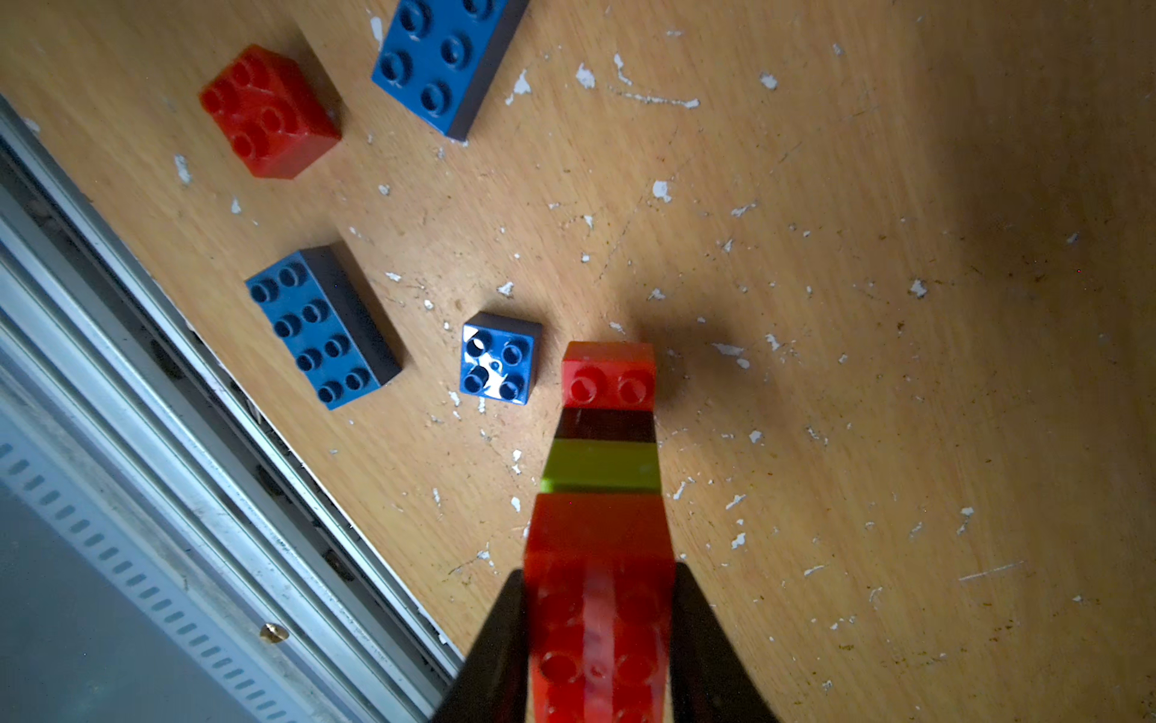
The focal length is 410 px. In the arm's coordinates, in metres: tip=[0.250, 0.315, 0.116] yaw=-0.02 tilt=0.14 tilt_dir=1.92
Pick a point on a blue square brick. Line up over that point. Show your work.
Blue square brick: pixel (303, 292)
Going straight down, the gripper lands at: (588, 589)
Offset right in the picture: about -0.128 m
Offset up in the picture: about 0.046 m
Picture right, in the arm's axes = (cos(yaw), sin(yaw)) = (cos(-0.02), sin(-0.02)) = (1.000, -0.020)
Picture up, in the arm's axes = (-sin(yaw), cos(yaw)) = (0.020, 1.000)
Move = offset right * picture right + offset up * picture up = -0.128 * (1.000, -0.020) + 0.046 * (0.020, 1.000) = (-0.127, 0.049) m
Goal = tip + move = (0.250, 0.315) + (-0.127, 0.049) = (0.123, 0.364) m
Length of the move = sqrt((-0.127)^2 + 0.049^2) = 0.136 m
Already lined up (within 0.02 m)? 0.136 >= 0.02, so no
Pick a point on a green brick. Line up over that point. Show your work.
Green brick: pixel (587, 465)
Going straight down, the gripper lands at: (588, 589)
Offset right in the picture: about -0.001 m
Offset up in the picture: about 0.020 m
Picture right, in the arm's axes = (cos(yaw), sin(yaw)) = (cos(-0.02), sin(-0.02)) = (1.000, -0.020)
Picture up, in the arm's axes = (-sin(yaw), cos(yaw)) = (0.020, 1.000)
Move = offset right * picture right + offset up * picture up = -0.001 * (1.000, -0.020) + 0.020 * (0.020, 1.000) = (-0.001, 0.020) m
Goal = tip + move = (0.250, 0.315) + (-0.001, 0.020) = (0.249, 0.335) m
Length of the move = sqrt((-0.001)^2 + 0.020^2) = 0.02002 m
Already lined up (within 0.02 m)? 0.02002 >= 0.02, so no
